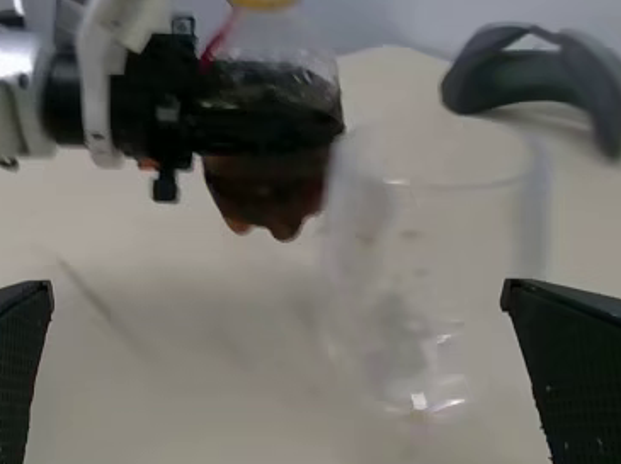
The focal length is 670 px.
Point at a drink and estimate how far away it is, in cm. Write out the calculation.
Pixel: (271, 162)
Edges: (208, 83), (338, 98)
Span in pixels = √((338 - 208)² + (98 - 83)²) = 131 px
Physical span ≈ 6.0 cm
Depth = focal length · physical span / span in pixels = 670 · 6.0 / 131 = 30.7 cm
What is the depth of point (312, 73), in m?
0.302
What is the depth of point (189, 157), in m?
0.313
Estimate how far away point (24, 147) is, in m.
0.335
